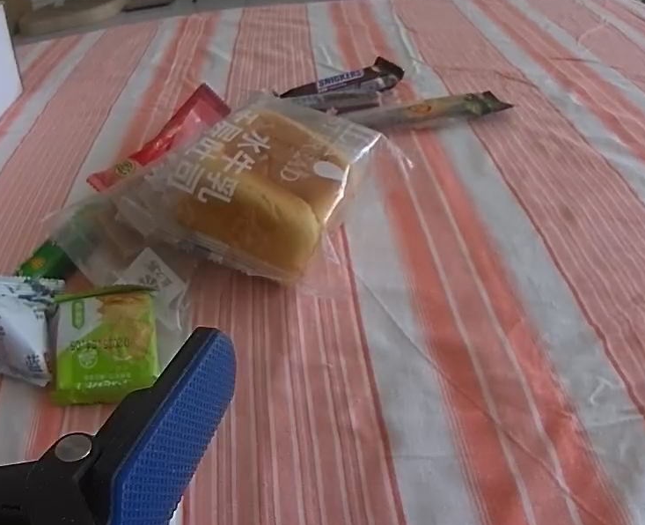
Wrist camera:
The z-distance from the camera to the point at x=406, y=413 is 9 in.
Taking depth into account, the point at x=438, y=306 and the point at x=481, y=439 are 3 in apart.
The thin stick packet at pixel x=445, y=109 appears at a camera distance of 15 in.
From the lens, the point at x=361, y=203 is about 13 in away.
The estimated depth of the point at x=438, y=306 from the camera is 10 in.
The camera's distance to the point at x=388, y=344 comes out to 10 in.
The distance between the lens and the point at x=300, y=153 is 10 in.
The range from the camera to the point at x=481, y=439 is 8 in.
